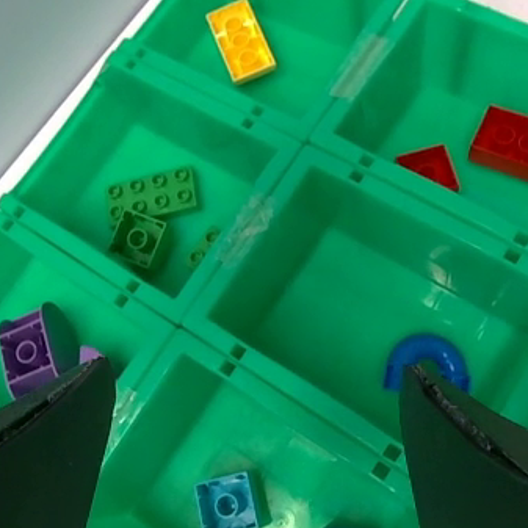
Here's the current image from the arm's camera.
If this image were mirrored left-to-right, would the yellow brick at <243, 47> then be to the left or right of the blue arch?
=> Right.
Suppose a detector swapped the horizontal pixel positions of the yellow brick at <243, 47> and the blue arch, with x growing rightward. Would the x-value it gives the yellow brick at <243, 47> be too small or too large?
=> Too large.
